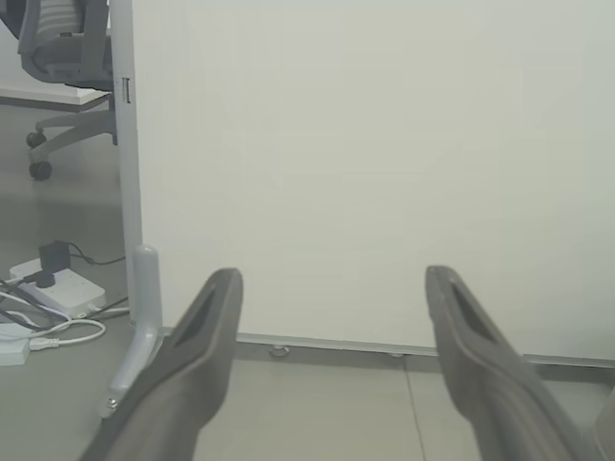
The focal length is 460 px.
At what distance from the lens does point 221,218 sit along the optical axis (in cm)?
69.9

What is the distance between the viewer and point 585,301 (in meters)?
0.778

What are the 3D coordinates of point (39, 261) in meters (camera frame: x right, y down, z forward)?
(-0.590, 0.069, 1.051)

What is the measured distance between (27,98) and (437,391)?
233.7cm

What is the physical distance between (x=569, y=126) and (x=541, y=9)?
172 mm

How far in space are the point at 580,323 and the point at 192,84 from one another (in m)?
0.763

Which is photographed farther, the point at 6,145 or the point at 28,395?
the point at 6,145

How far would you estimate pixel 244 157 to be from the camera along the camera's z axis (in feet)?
2.144

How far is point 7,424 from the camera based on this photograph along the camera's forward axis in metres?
0.683

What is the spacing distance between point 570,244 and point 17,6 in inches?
64.92

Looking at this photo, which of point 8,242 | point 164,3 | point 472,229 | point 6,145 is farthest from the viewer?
point 6,145

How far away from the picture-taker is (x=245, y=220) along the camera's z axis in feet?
2.297

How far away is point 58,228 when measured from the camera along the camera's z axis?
1.266m

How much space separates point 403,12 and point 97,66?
1095 mm

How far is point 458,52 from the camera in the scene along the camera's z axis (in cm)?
58.4

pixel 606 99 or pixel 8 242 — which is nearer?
pixel 606 99

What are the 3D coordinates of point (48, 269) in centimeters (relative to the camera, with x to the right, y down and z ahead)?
(-53.8, 8.3, 99.0)

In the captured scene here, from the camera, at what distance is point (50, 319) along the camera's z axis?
34.82 inches

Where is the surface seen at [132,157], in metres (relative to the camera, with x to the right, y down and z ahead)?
(-0.242, -0.101, 0.652)

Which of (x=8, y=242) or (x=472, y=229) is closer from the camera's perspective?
(x=472, y=229)

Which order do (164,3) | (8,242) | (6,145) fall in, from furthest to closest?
(6,145), (8,242), (164,3)

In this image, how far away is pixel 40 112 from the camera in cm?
222.6

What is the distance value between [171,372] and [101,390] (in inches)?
30.81
